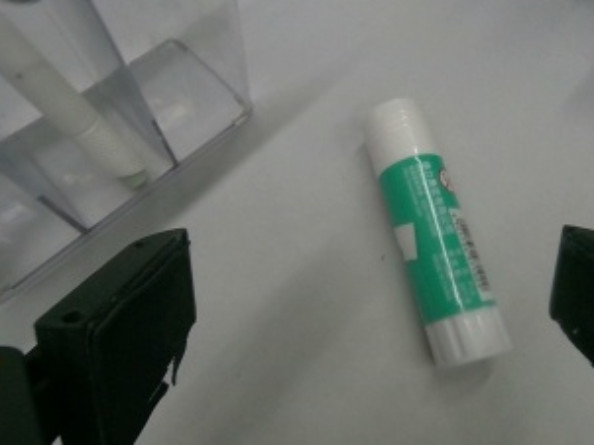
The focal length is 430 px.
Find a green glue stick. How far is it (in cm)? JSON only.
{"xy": [455, 298], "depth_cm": 13.6}
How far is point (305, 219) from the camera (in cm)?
16.8
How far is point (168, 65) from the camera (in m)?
0.193
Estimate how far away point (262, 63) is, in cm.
19.7
